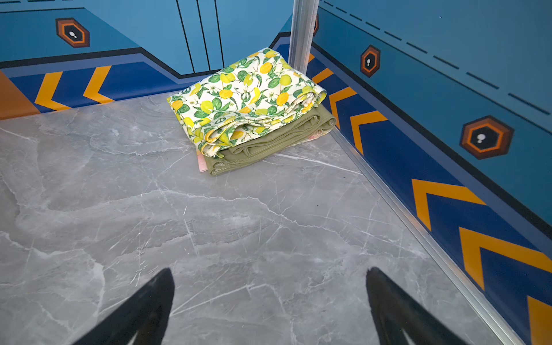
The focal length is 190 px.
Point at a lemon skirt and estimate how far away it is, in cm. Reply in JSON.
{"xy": [248, 95], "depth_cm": 34.3}
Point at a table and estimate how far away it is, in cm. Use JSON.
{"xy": [209, 223], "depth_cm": 25.6}
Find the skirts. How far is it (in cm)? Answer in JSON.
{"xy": [254, 119], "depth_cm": 29.3}
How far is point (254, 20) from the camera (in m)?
0.44
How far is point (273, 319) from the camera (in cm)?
19.7
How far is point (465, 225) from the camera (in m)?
0.26
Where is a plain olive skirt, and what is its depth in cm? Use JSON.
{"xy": [277, 140], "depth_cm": 31.4}
